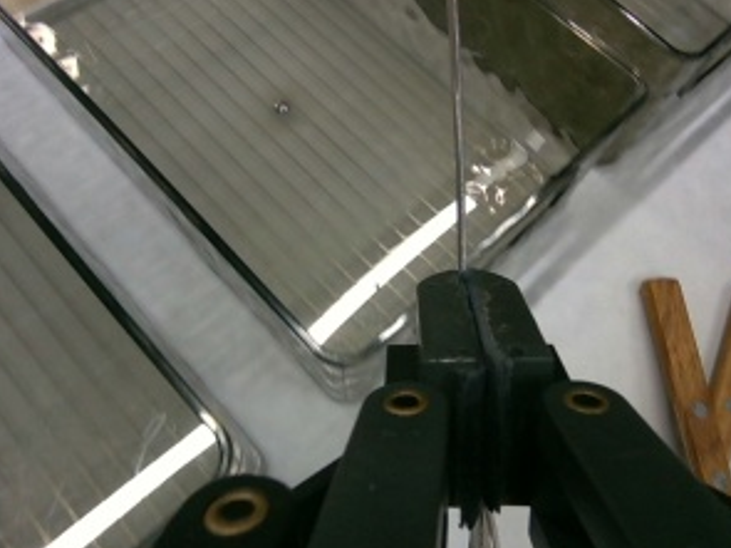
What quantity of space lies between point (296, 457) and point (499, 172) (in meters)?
0.159

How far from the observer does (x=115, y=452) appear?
206 millimetres

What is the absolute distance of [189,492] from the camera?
201 mm

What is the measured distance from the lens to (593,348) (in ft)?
0.740

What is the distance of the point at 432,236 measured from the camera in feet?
0.798

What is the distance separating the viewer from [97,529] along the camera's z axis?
19.7 centimetres

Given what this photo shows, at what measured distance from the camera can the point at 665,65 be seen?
0.195 meters

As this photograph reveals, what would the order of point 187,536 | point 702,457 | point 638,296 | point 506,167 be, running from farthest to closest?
point 506,167 → point 638,296 → point 702,457 → point 187,536

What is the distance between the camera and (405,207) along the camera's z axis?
24.9 cm

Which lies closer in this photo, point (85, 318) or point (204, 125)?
point (85, 318)

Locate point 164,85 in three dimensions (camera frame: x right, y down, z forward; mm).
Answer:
(-98, -93, 274)

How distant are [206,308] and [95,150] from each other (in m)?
0.096

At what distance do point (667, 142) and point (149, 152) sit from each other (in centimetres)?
25.9

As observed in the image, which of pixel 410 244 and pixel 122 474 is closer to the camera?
pixel 122 474

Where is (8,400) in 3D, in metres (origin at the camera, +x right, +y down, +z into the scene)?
(-0.133, 0.048, 0.213)

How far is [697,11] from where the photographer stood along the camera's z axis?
30.5 centimetres

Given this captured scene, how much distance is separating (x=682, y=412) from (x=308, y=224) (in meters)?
0.175

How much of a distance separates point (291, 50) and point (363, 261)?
0.412 ft

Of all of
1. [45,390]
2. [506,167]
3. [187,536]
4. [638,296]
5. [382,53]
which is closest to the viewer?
[187,536]

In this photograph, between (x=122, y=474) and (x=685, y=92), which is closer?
(x=122, y=474)

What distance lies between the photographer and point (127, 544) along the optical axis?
0.195 meters

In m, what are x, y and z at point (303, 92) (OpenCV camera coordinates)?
(-0.030, -0.091, 0.274)

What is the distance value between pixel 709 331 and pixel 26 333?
0.290 meters
